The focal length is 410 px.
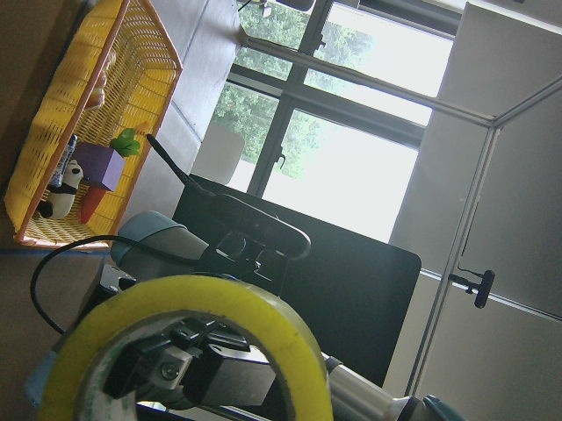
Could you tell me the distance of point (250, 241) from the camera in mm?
349

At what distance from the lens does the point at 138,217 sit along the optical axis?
18.59 inches

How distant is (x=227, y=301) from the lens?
0.157 meters

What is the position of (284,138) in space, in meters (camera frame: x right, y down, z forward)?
(0.018, -0.515, 2.807)

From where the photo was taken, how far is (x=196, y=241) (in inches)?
18.60

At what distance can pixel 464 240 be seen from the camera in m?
1.303

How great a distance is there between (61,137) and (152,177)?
1.705 ft

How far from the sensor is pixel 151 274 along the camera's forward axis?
1.463ft

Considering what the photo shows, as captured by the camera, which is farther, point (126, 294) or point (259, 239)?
point (259, 239)

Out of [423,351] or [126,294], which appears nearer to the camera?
[126,294]

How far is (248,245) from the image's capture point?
1.175 ft

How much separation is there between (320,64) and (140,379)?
1330 mm

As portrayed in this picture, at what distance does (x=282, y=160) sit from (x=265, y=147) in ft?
0.468

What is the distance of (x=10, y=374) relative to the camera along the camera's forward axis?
2.313 ft

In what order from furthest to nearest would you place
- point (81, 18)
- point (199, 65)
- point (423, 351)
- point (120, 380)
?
point (423, 351)
point (199, 65)
point (81, 18)
point (120, 380)

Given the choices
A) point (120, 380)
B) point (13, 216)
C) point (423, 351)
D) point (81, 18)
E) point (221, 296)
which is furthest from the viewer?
point (423, 351)

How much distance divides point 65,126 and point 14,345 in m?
0.407

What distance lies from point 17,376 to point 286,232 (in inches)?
26.81

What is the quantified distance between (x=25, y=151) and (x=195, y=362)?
466 mm

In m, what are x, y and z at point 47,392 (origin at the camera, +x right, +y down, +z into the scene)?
(-0.096, 0.074, 0.167)

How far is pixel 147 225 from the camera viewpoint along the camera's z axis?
1.523 ft

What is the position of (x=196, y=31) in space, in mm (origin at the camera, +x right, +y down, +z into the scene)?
(-209, -447, 1002)

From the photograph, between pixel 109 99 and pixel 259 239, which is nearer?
pixel 259 239
